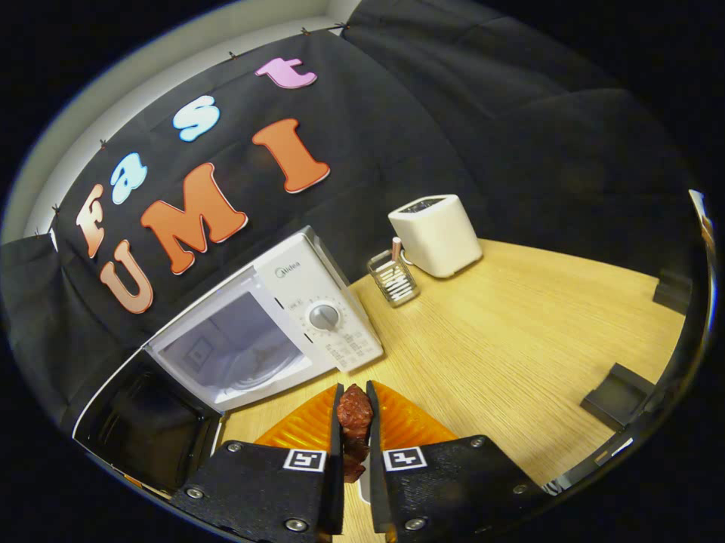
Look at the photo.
Operator: Along the viewing direction, how far away is the surface at (195, 259)? Tell me briefly.
Robot: About 671 millimetres from the camera.
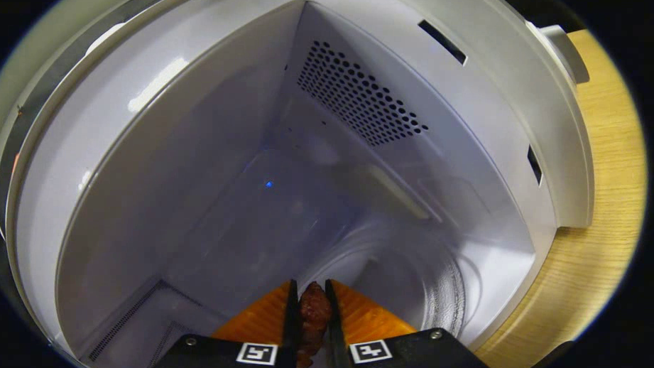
Operator: Along the viewing direction, how far away is the surface at (339, 309)? Tell me briefly.
Robot: About 99 millimetres from the camera.
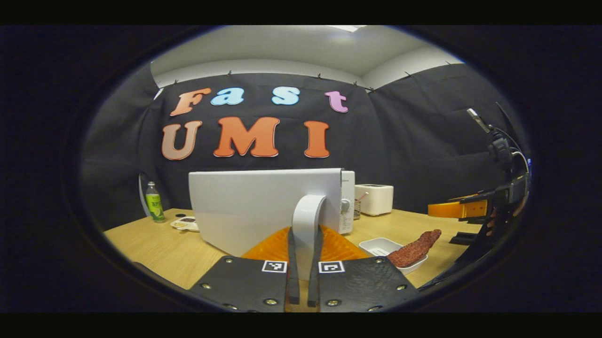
Operator: Along the viewing direction, how far away is the surface at (178, 136)? Tell me briefly.
Robot: About 703 millimetres from the camera.
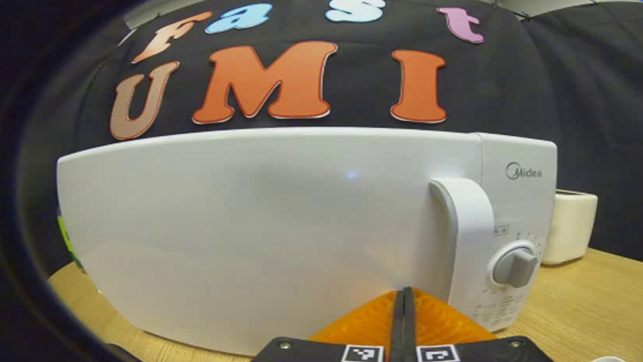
Operator: Along the viewing direction, how far away is the surface at (240, 61)? Tell me briefly.
Robot: About 578 millimetres from the camera.
